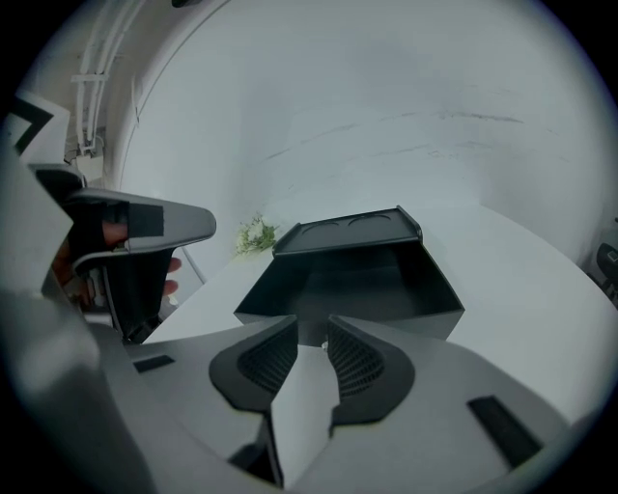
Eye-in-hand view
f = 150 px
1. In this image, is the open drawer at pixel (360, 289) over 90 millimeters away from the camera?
yes
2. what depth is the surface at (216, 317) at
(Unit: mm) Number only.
257
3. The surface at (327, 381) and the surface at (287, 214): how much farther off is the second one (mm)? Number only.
456
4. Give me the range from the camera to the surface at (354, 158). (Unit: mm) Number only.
409
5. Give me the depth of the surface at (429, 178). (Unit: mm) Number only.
360
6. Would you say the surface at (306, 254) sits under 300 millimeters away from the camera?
yes
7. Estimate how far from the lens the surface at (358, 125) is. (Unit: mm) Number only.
355
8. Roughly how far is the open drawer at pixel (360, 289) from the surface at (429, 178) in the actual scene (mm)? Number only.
432
